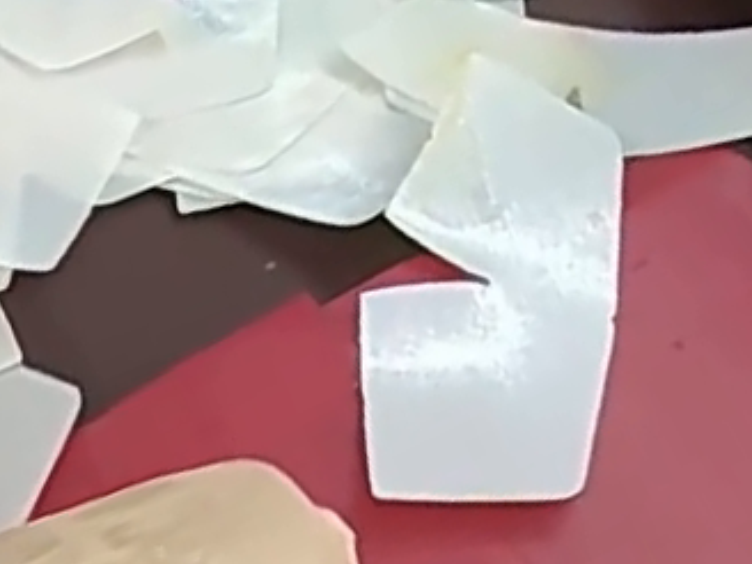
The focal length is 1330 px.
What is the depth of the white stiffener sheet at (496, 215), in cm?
32.7
